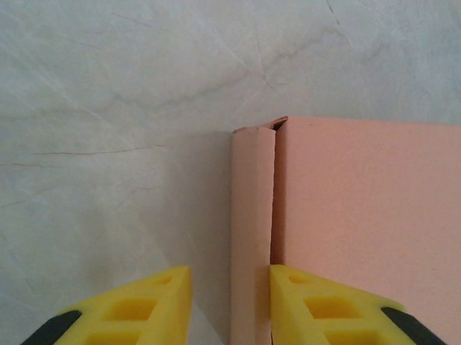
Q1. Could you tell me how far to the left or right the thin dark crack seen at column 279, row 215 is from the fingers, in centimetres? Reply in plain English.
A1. The TCP must translate sideways to align with the thin dark crack seen at column 279, row 215, by 1.7 centimeters right.

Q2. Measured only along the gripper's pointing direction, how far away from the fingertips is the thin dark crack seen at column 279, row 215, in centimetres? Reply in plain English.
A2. Depth-wise, along the approach, the thin dark crack seen at column 279, row 215 lies in front of the fingers by 1.3 centimeters.

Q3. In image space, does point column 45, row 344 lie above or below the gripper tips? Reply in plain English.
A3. In the image, point column 45, row 344 is below the gripper tips.

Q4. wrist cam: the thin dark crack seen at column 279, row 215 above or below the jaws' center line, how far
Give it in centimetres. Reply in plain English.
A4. Aligning the fingers with the thin dark crack seen at column 279, row 215, as seen in the wrist camera, takes a vertical move of 1.6 centimeters up.

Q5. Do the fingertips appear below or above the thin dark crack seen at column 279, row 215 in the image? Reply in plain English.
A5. In the image, the fingertips are below the thin dark crack seen at column 279, row 215.

